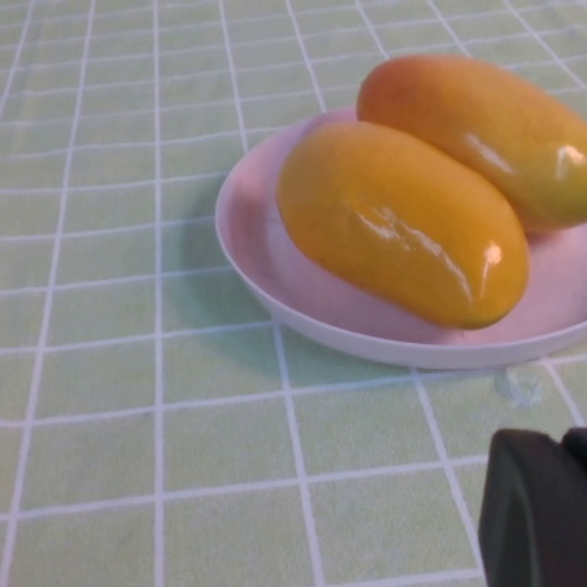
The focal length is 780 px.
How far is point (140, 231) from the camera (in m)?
0.382
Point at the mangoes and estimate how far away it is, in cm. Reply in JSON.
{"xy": [408, 221], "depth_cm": 28.1}
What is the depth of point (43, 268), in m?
0.367
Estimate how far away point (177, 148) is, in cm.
44.0
